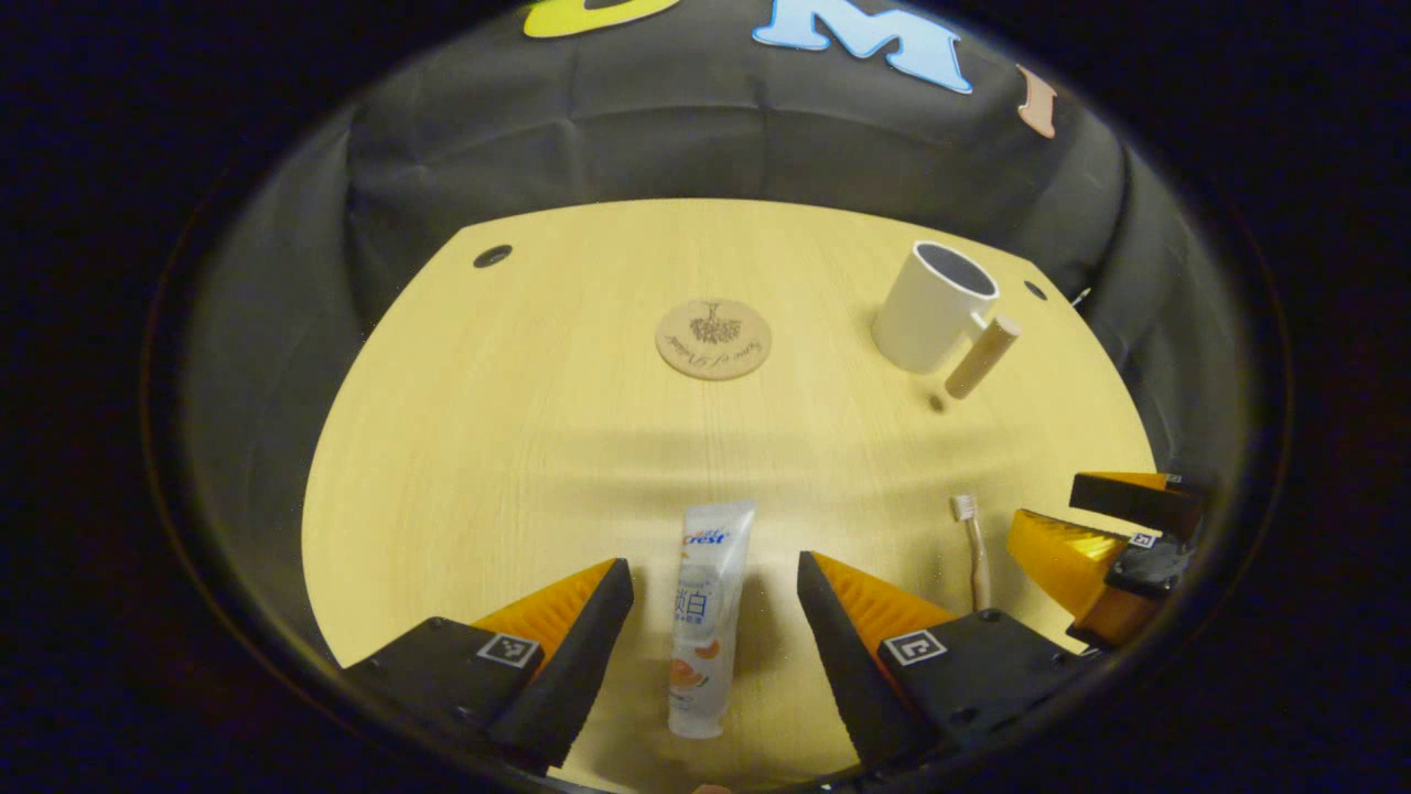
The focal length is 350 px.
Q: Edge to edge, how wide is the round wooden coaster seen at <712, 332>? Report lengths in centimeters.
A: 9.7
Q: Tell me: the toothbrush seen at <962, 503> or the round wooden coaster seen at <712, 332>, which is nearer the camera?
A: toothbrush
Q: Please tell me the depth of the white cup seen at <943, 296> as seen from the camera. Report lengths in centimeters.
A: 21.5
